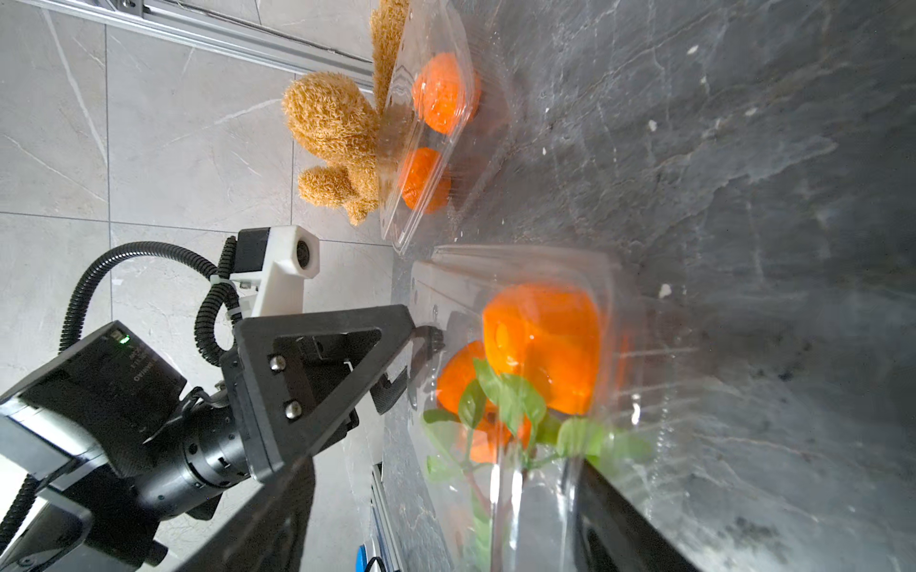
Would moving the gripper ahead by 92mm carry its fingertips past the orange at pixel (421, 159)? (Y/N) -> N
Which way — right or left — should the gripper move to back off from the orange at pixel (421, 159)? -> right
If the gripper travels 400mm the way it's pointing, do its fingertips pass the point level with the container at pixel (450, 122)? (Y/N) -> Y
